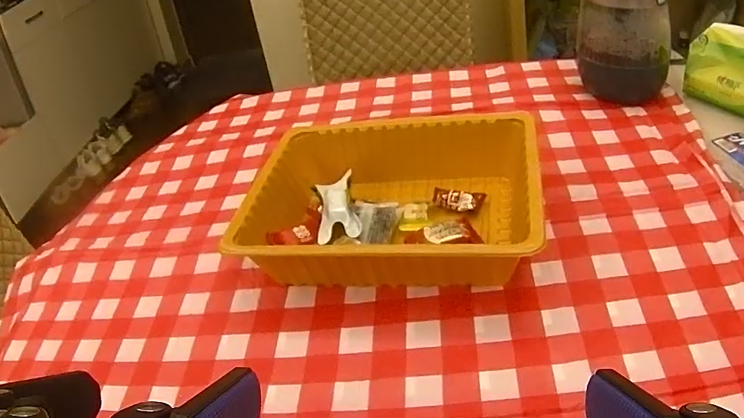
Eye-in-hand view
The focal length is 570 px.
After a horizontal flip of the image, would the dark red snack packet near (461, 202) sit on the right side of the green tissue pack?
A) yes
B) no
A) yes
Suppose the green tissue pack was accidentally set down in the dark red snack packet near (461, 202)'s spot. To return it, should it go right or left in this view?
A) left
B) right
B) right
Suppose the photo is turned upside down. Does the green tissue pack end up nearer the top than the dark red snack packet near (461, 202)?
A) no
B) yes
A) no
